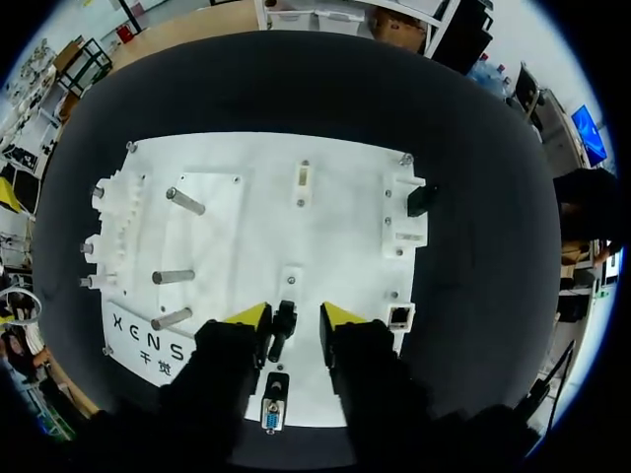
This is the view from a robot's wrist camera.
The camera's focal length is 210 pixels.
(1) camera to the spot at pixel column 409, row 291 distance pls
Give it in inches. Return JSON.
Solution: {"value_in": 5.5}
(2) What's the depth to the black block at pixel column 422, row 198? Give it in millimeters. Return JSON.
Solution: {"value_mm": 109}
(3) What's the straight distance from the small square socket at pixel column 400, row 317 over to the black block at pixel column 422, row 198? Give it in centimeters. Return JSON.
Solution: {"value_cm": 8.1}
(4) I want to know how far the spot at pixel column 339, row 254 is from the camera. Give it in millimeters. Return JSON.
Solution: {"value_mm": 146}
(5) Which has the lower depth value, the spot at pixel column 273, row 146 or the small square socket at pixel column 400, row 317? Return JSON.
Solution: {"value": "small square socket at pixel column 400, row 317"}
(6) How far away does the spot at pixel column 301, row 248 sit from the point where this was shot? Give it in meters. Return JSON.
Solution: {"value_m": 0.147}
